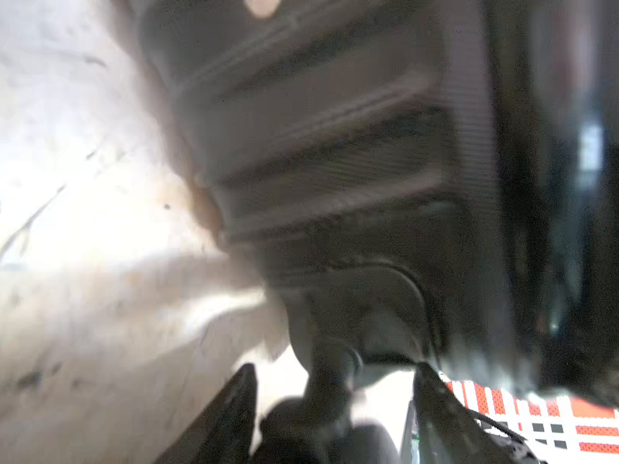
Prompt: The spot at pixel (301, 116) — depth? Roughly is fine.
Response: Maybe 0.07 meters.

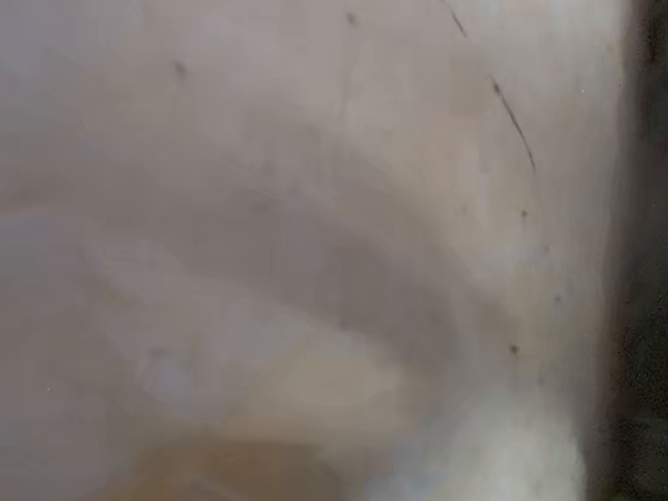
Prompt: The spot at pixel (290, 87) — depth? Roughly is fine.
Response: Maybe 0.10 meters.

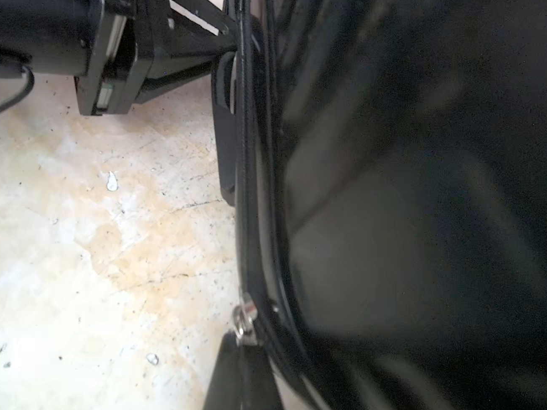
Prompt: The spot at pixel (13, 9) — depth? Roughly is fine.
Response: Maybe 0.10 meters.

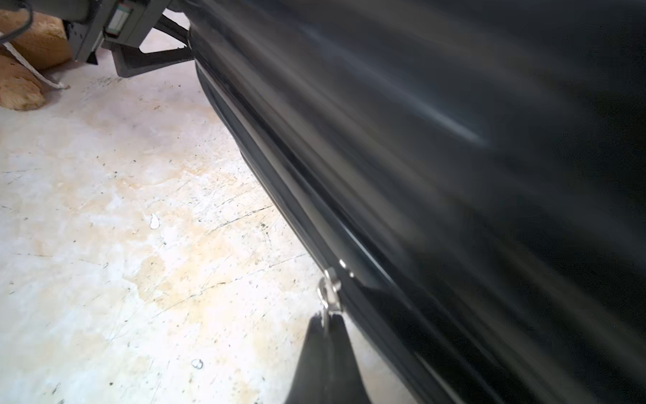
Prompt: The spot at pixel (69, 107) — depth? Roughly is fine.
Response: Maybe 0.31 meters.

